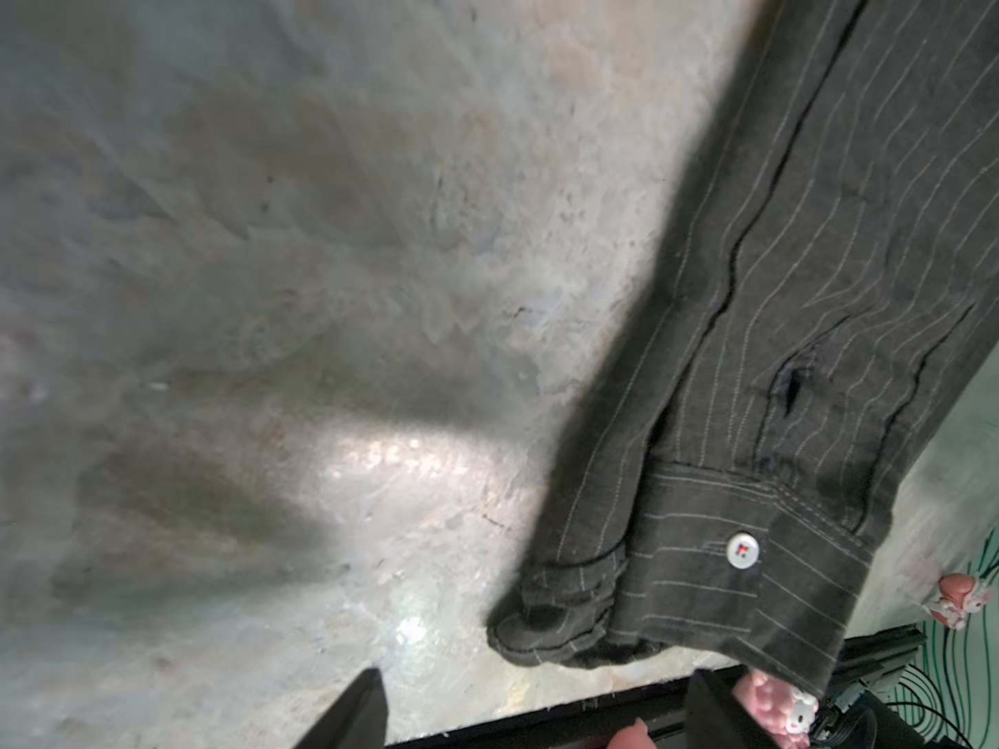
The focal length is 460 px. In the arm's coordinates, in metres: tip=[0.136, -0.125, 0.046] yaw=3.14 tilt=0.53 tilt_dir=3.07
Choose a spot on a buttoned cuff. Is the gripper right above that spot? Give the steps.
Buttoned cuff: at (741, 551)
Spot straight below the gripper: (453, 553)
Gap right in the image: about 0.099 m
Gap up in the image: about -0.029 m
Image right, in the arm's axes = (cos(yaw), sin(yaw)) = (cos(3.14), sin(3.14)) = (-1.000, 0.002)
Image up, in the arm's axes = (-sin(yaw), cos(yaw)) = (-0.002, -1.000)
Move = gap right * image right + gap up * image up = 0.099 * (-1.000, 0.002) + (-0.029) * (-0.002, -1.000) = (-0.099, 0.029) m
Goal = tip + move = (0.136, -0.125) + (-0.099, 0.029) = (0.037, -0.096) m
Distance to move = sqrt((-0.099)^2 + 0.029^2) = 0.103 m
Lined up (within 0.02 m)? 0.103 >= 0.02, so no
